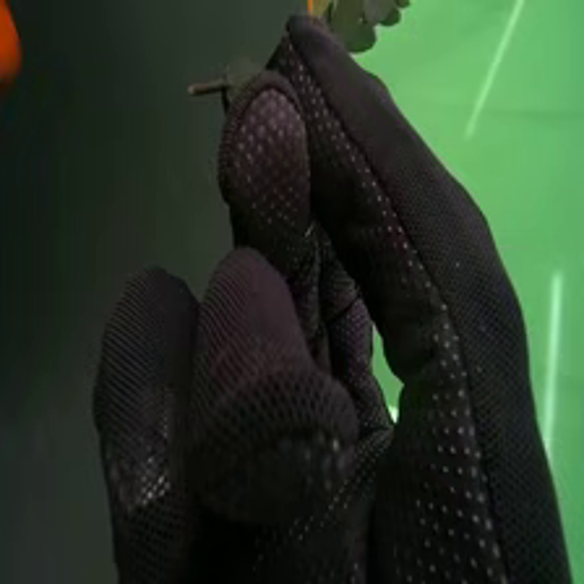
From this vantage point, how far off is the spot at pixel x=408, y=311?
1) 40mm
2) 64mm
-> 2
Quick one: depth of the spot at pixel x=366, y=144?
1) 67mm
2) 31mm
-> 1
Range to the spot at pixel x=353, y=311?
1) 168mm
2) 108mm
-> 2
